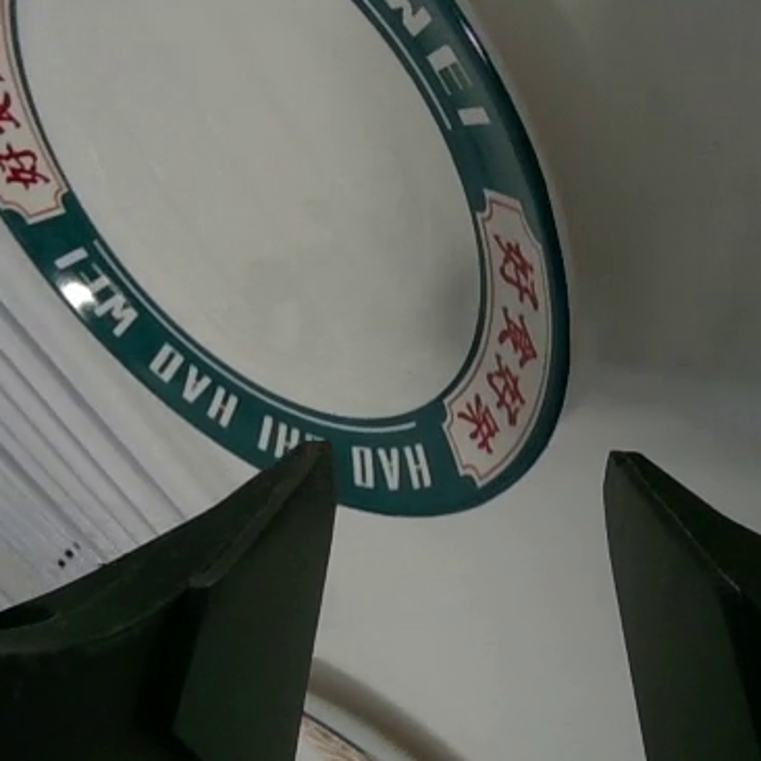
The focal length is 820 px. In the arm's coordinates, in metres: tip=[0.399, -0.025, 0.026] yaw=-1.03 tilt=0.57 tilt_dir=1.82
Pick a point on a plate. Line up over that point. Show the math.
Plate: at (225, 102)
Where the gripper would land: (528, 391)
Gap right in the image ≈ -0.085 m
Gap up in the image ≈ 0.037 m
Image right, in the arm's axes = (cos(yaw), sin(yaw)) = (cos(-1.03), sin(-1.03)) = (0.515, -0.857)
Image up, in the arm's axes = (-sin(yaw), cos(yaw)) = (0.857, 0.515)
Move = gap right · image right + gap up · image up = -0.085 · (0.515, -0.857) + 0.037 · (0.857, 0.515) = (-0.012, 0.092) m
Goal = tip + move = (0.399, -0.025) + (-0.012, 0.092) = (0.387, 0.067) m
Distance to move = √((-0.012)² + 0.092²) = 0.093 m
Lined up to begin with (within 0.02 m)? 0.093 ≥ 0.02, so no
